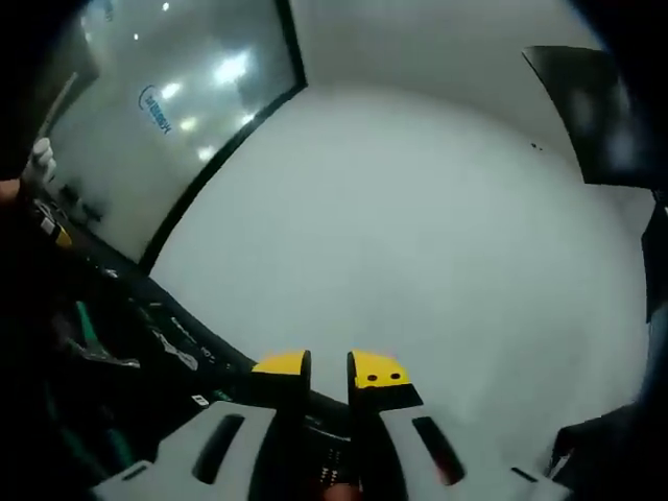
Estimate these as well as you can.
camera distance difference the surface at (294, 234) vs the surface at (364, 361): 648 mm
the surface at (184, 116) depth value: 678 mm
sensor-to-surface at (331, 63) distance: 1096 mm
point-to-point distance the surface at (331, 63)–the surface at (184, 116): 1022 mm
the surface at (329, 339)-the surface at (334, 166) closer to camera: The surface at (329, 339)
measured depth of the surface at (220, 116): 865 mm
